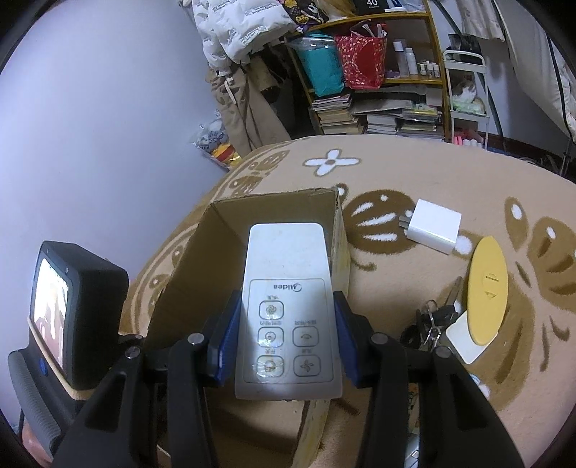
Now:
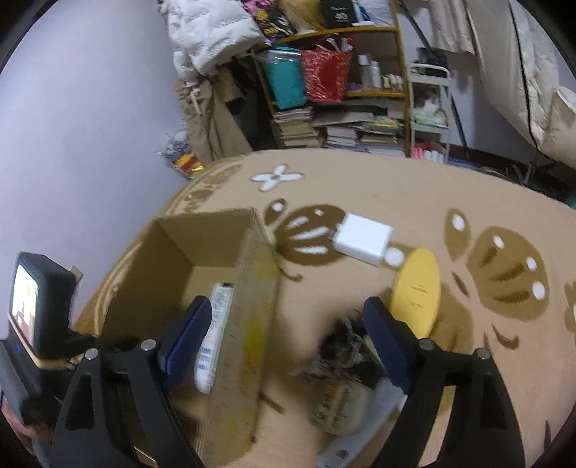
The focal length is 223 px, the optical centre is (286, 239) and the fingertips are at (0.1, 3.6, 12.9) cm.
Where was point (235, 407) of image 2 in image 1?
[317, 417]
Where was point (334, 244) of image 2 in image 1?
[406, 231]
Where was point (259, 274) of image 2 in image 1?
[342, 261]
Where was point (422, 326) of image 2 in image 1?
[495, 316]
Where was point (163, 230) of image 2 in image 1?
[218, 214]
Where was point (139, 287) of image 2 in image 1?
[192, 277]
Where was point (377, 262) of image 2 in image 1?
[449, 250]
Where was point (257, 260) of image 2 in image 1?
[340, 245]
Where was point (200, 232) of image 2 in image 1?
[264, 216]
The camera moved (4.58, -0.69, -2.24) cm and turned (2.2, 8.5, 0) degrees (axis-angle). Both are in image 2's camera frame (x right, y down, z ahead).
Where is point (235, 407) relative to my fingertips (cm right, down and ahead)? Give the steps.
Match in image 1: (317, 417)
Lens distortion: too large to triangulate
Depth by eye ≈ 14.2 cm
Right of the camera ≈ -4.2 cm
Down from the camera ≈ 13.9 cm
From the fingertips = (right, down, depth) - fingertips = (-4.2, 13.9, 14.2) - (0.1, 3.6, 12.9) = (-4.3, 10.3, 1.3) cm
Between the fingers? no
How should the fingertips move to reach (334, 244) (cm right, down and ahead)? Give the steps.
Match in image 1: (406, 231)
Lens distortion: too large to triangulate
Depth by eye ≈ 27.7 cm
Right of the camera = (x - centre x) × depth / focal length = (334 - 286) × 27.7 / 223 = 6.0 cm
Down from the camera = (y - centre y) × depth / focal length = (244 - 239) × 27.7 / 223 = 0.6 cm
From the fingertips = (right, down, depth) - fingertips = (6.0, 0.6, 27.7) - (0.1, 3.6, 12.9) = (5.9, -3.0, 14.8) cm
Between the fingers? no
